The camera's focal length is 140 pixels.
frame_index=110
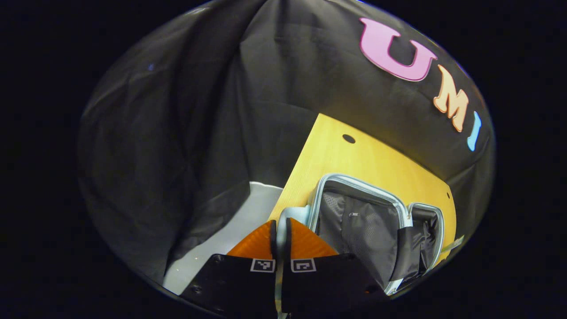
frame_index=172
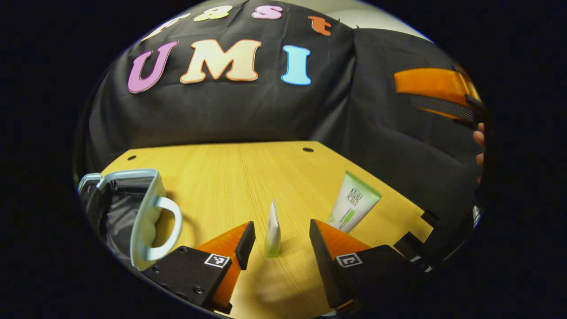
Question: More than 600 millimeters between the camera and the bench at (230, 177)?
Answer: No

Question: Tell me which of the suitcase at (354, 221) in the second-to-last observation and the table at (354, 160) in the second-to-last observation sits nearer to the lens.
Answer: Going with the suitcase.

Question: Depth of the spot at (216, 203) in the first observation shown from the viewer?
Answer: About 732 millimeters.

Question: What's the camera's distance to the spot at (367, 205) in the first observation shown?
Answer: The depth is 225 millimeters.

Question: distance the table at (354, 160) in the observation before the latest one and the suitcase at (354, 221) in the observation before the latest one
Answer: They're about 250 millimeters apart.

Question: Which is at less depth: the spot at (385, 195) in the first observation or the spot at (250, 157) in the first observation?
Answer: The spot at (385, 195) in the first observation is nearer the lens.

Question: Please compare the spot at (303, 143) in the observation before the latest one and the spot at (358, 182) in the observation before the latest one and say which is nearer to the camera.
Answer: Going with the spot at (358, 182) in the observation before the latest one.

